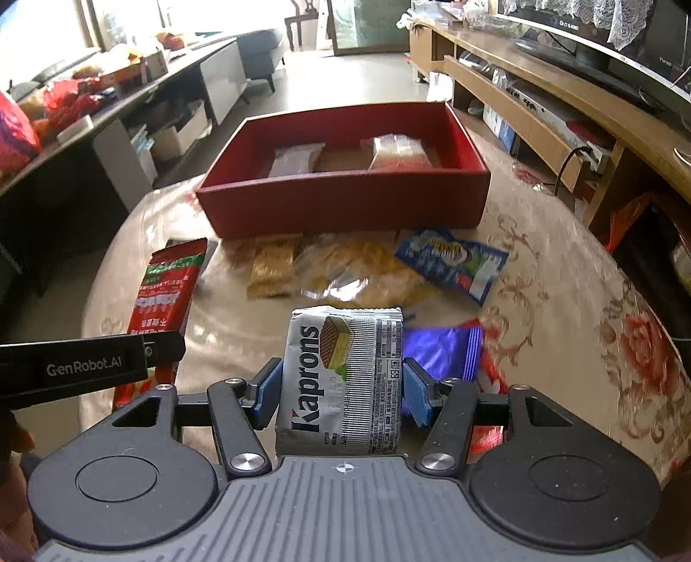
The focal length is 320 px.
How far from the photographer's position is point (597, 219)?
36.8 centimetres

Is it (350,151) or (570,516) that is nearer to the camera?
(570,516)

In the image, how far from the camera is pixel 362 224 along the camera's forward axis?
0.307m

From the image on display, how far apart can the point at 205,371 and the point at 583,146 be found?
534mm

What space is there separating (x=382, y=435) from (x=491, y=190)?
0.322m

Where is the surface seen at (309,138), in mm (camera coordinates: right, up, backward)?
(-50, 208, -401)

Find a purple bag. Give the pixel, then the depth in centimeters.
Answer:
(440, 352), 20.1 centimeters

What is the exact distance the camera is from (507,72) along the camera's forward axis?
488mm

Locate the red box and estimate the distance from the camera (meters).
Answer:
[345, 202], 0.287 meters

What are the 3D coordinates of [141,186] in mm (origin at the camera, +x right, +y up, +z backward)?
(-454, 236, -583)

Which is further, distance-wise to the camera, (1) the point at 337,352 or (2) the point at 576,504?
(1) the point at 337,352

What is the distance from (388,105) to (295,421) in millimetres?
388

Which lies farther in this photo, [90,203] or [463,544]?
[90,203]

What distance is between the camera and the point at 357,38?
2035mm

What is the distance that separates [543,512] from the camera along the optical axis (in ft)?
0.120

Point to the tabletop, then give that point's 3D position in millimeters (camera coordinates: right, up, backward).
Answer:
(562, 303), at (194, -10, -241)

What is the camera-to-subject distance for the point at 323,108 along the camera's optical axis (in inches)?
14.66

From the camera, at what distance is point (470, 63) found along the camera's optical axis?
64.7cm

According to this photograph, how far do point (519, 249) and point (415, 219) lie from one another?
0.355 feet

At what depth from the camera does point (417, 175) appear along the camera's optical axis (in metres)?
0.258
